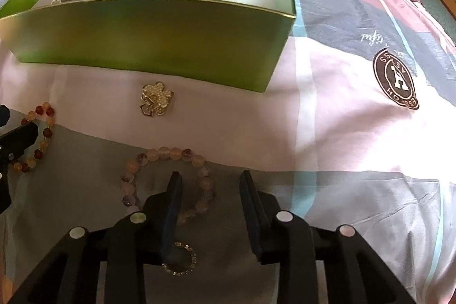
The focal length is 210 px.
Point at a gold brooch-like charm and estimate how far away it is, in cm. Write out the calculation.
Location: (157, 99)
Edge pixels: (156, 113), (158, 81)
Span in the image = √((158 − 156)² + (113 − 81)²) = 32 px
Actual span ≈ 2.2 cm
Distance = focal length × actual span / span in the image = 210 × 2.2 / 32 = 14.4 cm
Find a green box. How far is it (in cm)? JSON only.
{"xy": [229, 42], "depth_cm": 11.5}
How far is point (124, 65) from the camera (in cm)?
15.3
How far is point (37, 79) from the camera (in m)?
0.155
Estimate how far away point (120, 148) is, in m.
0.134
